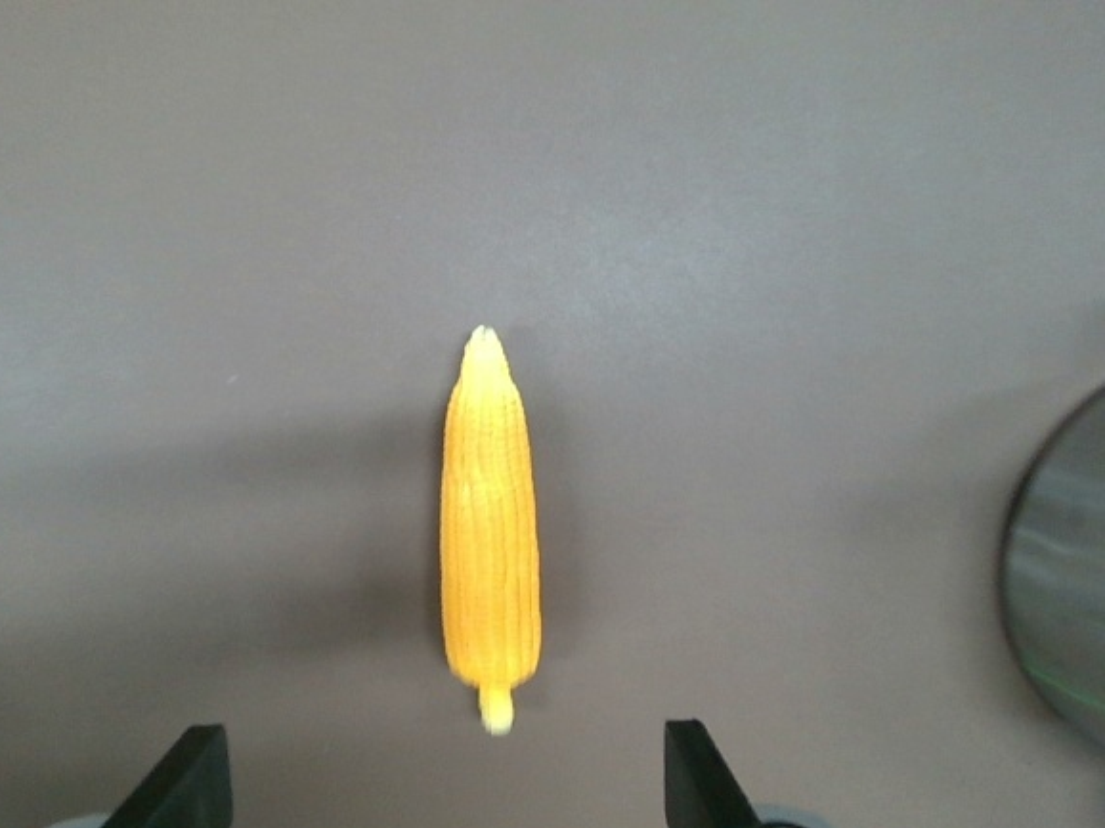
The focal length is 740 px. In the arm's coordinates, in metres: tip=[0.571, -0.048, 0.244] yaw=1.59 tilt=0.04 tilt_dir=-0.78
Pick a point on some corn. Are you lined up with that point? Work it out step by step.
Corn: at (490, 553)
Where the gripper would land: (484, 526)
Offset right in the picture ≈ 0.003 m
Offset up in the picture ≈ -0.013 m
Picture right, in the arm's axes = (cos(yaw), sin(yaw)) = (cos(1.59), sin(1.59)) = (-0.019, 1.000)
Picture up, in the arm's axes = (-sin(yaw), cos(yaw)) = (-1.000, -0.019)
Move = offset right × picture right + offset up × picture up = 0.003 × (-0.019, 1.000) + (-0.013) × (-1.000, -0.019) = (0.013, 0.003) m
Goal = tip + move = (0.571, -0.048) + (0.013, 0.003) = (0.584, -0.045) m
Length of the move = √(0.013² + 0.003²) = 0.013 m
Lined up (within 0.02 m)? 0.013 < 0.02, so yes
